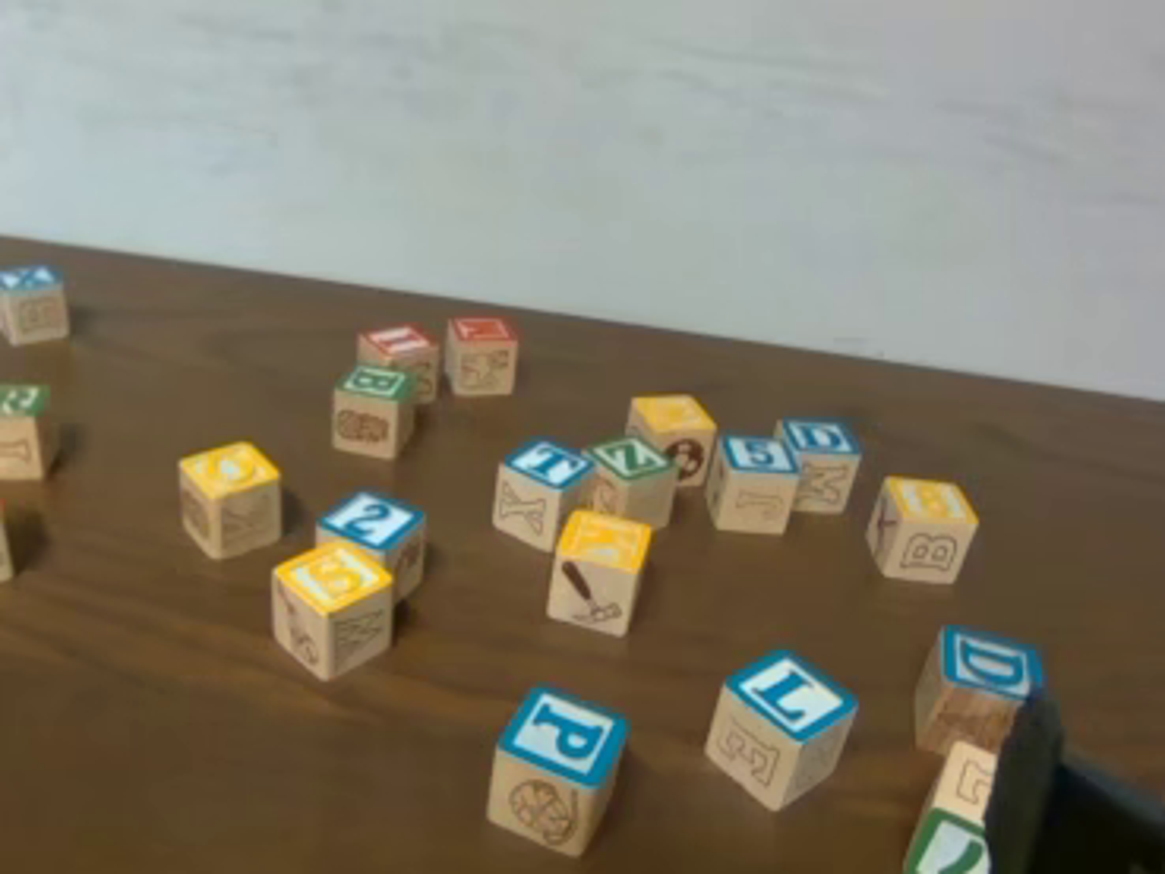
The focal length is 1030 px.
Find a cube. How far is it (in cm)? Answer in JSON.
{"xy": [560, 749], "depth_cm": 28.5}
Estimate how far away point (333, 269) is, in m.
0.63
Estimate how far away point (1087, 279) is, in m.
0.56
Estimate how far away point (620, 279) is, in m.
0.61
